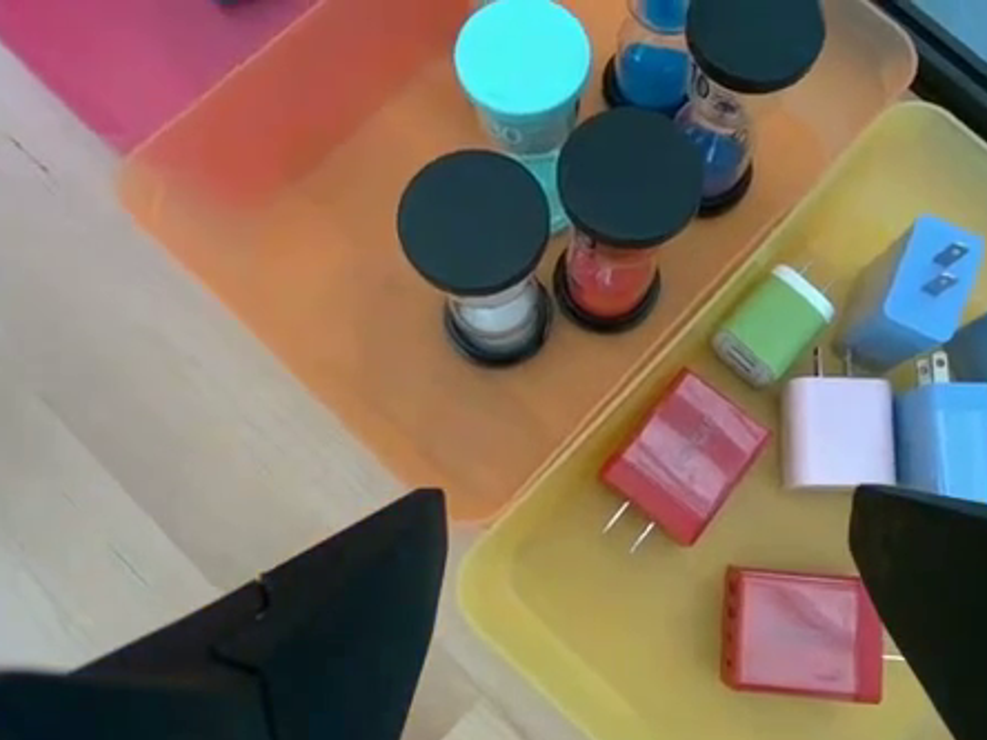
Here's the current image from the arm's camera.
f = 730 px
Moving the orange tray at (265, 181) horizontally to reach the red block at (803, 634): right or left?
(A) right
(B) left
(A)

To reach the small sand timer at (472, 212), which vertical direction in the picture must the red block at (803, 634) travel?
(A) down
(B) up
(B)

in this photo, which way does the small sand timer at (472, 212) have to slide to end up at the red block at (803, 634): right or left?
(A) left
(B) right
(B)

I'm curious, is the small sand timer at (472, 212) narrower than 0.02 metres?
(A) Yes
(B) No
(B)

